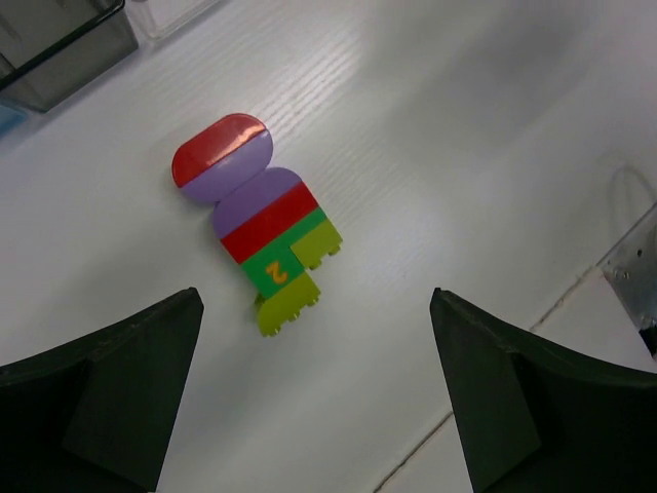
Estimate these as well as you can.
Determine whether the point at <257, 235> is located at a distance greater than 50 cm from the camera. Return JSON.
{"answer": false}
Say how far the point at <190, 297> is from the point at <532, 177>. I need it in cm. A rough figure will do. Return JSON.
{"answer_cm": 30}
From the camera's point of view, which is nearer: the point at <190, 297> or the point at <247, 369>? Return JSON.
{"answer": "point at <190, 297>"}
From this vantage point, how far off is the point at <553, 384>? I need it in cm. A rough figure will do. Return JSON.
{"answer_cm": 7}
Depth-wise, which is further back, the point at <532, 177> or the point at <140, 210>? Return JSON.
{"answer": "point at <532, 177>"}
What's the depth to the point at <144, 326>? I need it in cm. A rough figure will do. Return JSON.
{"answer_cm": 11}
